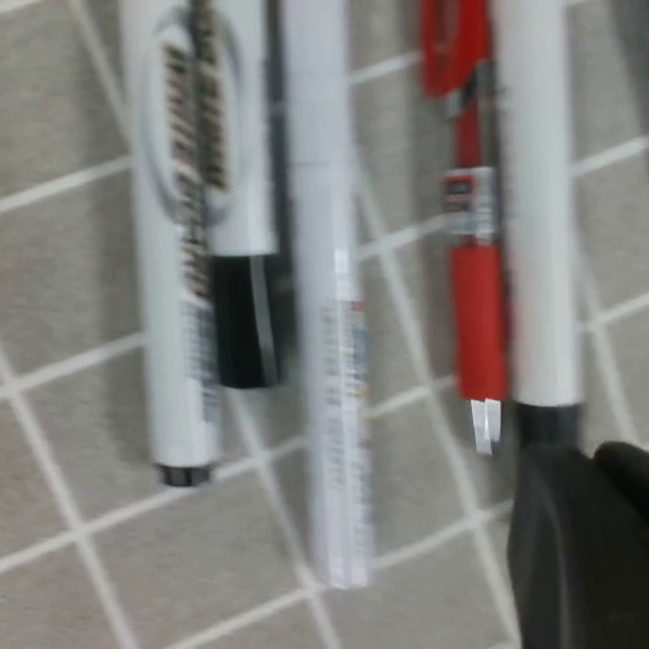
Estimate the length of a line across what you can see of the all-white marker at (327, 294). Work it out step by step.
Real span ≈ 1.5 cm
Edge pixels: (297, 296), (361, 292)
Span in pixels = √((361 - 297)² + (296 - 292)²) = 64 px
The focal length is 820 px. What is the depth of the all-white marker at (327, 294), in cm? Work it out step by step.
Distance from the camera = focal length × real span / span in pixels = 820 × 1.5 / 64 = 19.2 cm
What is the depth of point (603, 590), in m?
0.073
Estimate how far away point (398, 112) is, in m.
0.201
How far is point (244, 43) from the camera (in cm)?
18.0
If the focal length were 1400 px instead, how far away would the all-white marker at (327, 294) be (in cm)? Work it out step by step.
Distance from the camera = focal length × real span / span in pixels = 1400 × 1.5 / 64 = 32.8 cm
